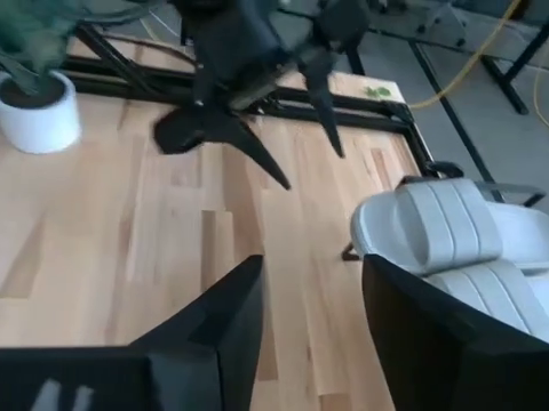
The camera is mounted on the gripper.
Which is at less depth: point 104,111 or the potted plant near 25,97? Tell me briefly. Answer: Should be the potted plant near 25,97.
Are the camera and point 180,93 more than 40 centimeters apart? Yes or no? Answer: yes
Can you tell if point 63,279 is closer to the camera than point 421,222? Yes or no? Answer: no
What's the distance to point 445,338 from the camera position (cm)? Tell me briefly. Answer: Around 6.1 centimeters.
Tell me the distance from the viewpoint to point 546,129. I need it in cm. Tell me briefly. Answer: 274.2 centimeters or so.
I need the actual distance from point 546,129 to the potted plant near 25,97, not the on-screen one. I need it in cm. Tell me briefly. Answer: About 332.5 centimeters, straight-line.
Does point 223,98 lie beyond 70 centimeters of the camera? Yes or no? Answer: no
